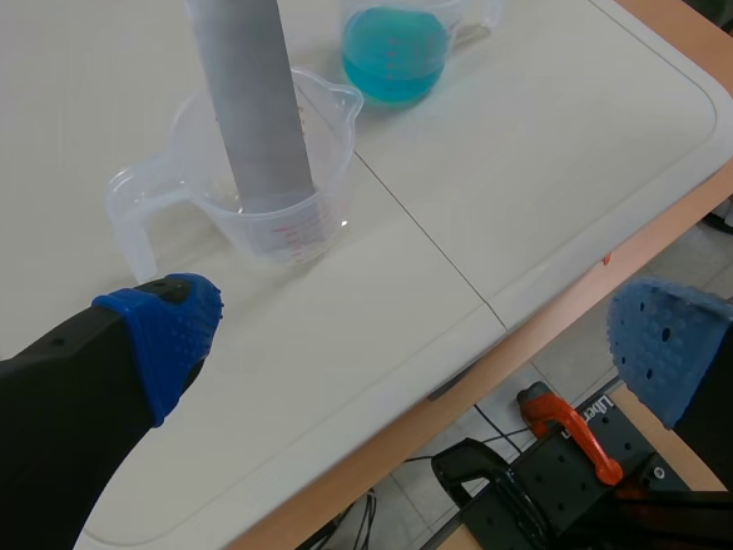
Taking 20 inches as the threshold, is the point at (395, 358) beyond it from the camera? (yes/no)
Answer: no
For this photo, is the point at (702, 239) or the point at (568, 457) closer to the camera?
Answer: Between the point at (702, 239) and the point at (568, 457), the lens is nearest to the point at (568, 457).
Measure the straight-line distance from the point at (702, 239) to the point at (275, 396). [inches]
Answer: The distance from the point at (702, 239) to the point at (275, 396) is 55.7 inches.
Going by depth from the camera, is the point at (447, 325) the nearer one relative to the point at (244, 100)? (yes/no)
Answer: no
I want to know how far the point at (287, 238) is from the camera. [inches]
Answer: The photo places the point at (287, 238) at a depth of 10.4 inches.
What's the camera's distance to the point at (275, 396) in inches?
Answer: Relative to the camera, the point at (275, 396) sits at a depth of 11.0 inches.
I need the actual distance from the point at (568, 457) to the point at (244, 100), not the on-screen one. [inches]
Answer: The point at (244, 100) lies at a distance from the point at (568, 457) of about 17.0 inches.
